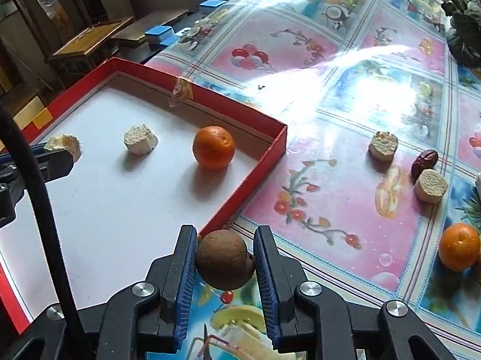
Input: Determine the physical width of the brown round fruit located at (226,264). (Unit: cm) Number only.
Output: 2.1
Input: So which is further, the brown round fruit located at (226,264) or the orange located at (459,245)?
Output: orange
